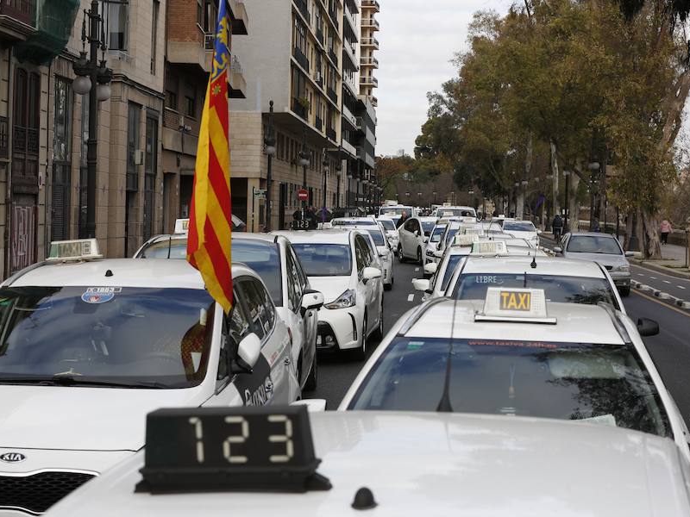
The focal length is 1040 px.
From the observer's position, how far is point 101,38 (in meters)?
32.3

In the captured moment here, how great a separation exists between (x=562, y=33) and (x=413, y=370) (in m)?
48.4

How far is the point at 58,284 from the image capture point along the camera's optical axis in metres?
6.80

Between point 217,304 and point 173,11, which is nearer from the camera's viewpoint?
point 217,304

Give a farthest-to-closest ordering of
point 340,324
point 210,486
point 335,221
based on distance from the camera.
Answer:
point 335,221
point 340,324
point 210,486

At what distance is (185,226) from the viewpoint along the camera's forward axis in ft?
43.4

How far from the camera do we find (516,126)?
233 feet

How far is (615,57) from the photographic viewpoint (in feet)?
146

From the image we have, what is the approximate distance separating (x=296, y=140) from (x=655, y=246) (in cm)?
3076

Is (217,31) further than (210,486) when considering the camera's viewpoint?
Yes

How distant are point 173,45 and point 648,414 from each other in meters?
37.1

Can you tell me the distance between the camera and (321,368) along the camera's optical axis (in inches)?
510

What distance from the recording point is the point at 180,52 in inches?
1573

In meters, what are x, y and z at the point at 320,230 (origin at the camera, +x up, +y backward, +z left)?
(0.43, -16.05, 0.38)

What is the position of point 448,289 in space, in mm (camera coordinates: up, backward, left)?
(-300, -10136, -1018)

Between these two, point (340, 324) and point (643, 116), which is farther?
point (643, 116)

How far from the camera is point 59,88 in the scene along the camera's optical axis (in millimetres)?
28795

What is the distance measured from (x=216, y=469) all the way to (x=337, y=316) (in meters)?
10.8

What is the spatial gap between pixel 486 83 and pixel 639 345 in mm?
66297

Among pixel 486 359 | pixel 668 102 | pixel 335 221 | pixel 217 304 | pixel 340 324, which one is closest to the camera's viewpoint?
pixel 486 359

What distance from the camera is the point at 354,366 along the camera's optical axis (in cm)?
1309

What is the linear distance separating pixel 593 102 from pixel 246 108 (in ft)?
66.1

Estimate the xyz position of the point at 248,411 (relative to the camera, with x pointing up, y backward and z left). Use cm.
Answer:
(-35, -239, 22)
